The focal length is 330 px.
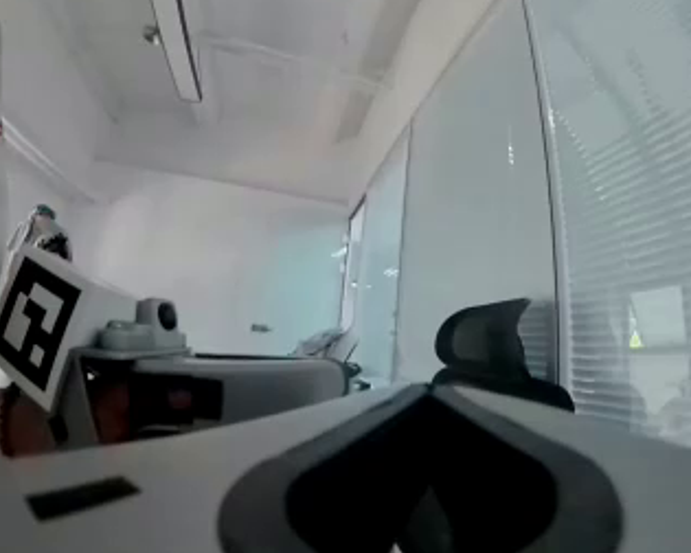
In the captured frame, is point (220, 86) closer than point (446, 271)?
No

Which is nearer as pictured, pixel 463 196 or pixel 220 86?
pixel 463 196

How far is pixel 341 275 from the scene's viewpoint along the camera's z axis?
11.615ft

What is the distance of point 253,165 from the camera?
3600 mm

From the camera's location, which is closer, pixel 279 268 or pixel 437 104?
pixel 437 104

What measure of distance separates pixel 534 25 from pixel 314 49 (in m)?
2.26

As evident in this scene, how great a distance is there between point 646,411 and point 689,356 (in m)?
0.13

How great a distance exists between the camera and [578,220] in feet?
1.89

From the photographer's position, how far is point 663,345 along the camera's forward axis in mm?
375

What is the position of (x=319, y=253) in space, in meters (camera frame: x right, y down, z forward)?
(-0.280, -0.238, 3.554)

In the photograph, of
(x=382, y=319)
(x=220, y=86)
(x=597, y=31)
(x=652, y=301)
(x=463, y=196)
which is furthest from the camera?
(x=220, y=86)

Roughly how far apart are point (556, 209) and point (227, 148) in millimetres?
3677

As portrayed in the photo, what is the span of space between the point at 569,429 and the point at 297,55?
3.18 m

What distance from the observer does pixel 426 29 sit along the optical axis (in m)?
1.70

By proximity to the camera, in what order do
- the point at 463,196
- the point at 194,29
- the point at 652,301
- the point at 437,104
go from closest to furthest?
the point at 652,301, the point at 463,196, the point at 437,104, the point at 194,29

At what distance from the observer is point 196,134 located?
3544mm

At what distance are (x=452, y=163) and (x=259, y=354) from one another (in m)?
2.71

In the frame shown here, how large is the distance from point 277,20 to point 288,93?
0.90 metres

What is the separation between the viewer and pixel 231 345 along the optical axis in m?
3.29

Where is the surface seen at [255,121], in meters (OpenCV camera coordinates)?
(-1.088, -1.708, 3.607)

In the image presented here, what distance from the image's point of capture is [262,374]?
13.8cm

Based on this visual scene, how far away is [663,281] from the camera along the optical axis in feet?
1.24

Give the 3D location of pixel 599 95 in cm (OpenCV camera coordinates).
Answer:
(52.4, -38.2, 49.5)
